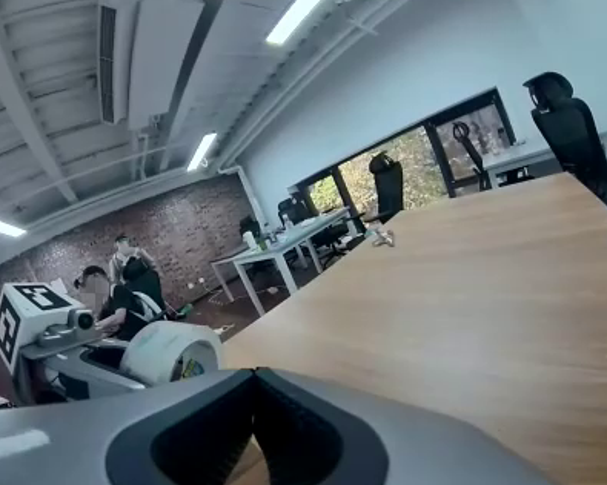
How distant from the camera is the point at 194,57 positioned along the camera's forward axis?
175.7 centimetres

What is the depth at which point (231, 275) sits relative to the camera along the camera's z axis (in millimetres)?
4776

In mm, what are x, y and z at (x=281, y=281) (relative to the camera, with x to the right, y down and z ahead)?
(-330, 619, 3635)

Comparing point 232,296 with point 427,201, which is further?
point 232,296

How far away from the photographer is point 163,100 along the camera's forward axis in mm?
2019

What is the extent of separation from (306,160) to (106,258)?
4136 millimetres

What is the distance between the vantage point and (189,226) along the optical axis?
4477 mm

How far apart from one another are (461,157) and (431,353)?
10.426ft

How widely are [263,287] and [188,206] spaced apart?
248.7 centimetres

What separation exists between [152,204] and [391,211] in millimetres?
4283

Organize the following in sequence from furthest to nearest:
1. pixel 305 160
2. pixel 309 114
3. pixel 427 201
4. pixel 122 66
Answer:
1. pixel 305 160
2. pixel 309 114
3. pixel 427 201
4. pixel 122 66

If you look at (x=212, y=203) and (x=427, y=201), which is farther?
(x=212, y=203)

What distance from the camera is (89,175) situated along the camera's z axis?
109.46 inches

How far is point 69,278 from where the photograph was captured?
2905 millimetres

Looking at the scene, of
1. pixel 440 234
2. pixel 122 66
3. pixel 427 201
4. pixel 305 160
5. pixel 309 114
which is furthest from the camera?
pixel 305 160

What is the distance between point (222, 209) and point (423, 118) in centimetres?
408.3

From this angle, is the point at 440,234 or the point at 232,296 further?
the point at 232,296

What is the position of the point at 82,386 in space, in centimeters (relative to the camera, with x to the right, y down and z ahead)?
(-15.6, 10.5, 10.3)

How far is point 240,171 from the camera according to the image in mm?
5080

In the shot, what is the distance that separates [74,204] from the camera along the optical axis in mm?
2866

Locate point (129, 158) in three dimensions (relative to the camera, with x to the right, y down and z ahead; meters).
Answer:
(-2.532, -1.325, 2.798)

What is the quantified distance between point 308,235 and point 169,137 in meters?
2.573

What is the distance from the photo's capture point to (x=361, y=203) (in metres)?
3.866
